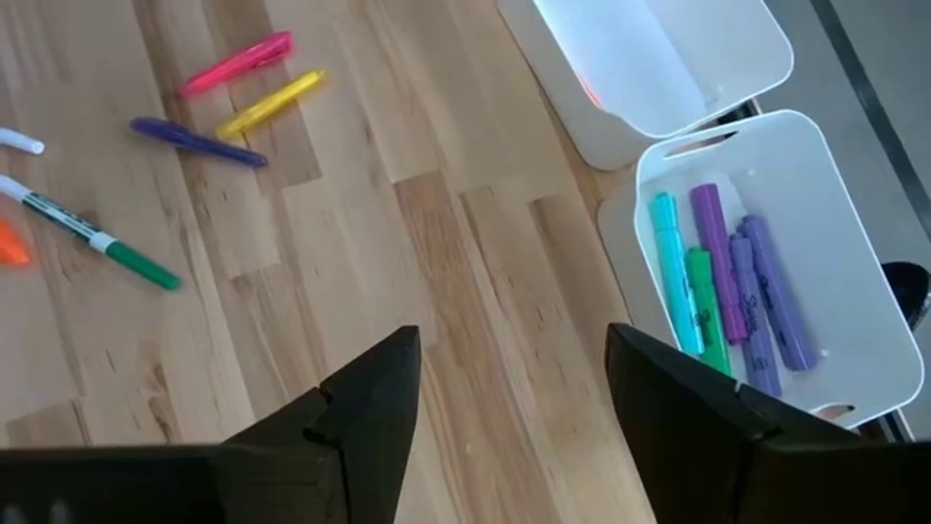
Question: Which would be the incorrect pick if the instruction was 'take the one on the right in this view', the yellow marker at 277,101 or the green marker at 134,261?
Answer: the green marker

Question: Would the blue marker at 680,299 get closer to the centre if the camera's view shifted left?
Answer: no

Question: To grab the blue marker at 680,299 from the side while staying clear of the green marker at 134,261, approach from its right or left side, camera's view?
Answer: right

Question: If the gripper is at the image centre, which way, right or left, must it move in the image to get away from the yellow marker at 277,101?
Answer: right

Question: Suppose a half-photo thumbnail must include the orange marker at 15,255. Which half, left or right, should it show?
Answer: left

Question: If the photo is trimmed a little at a time from the top, which of the yellow marker at 277,101 or the orange marker at 15,255 gets cut off first?
Answer: the yellow marker

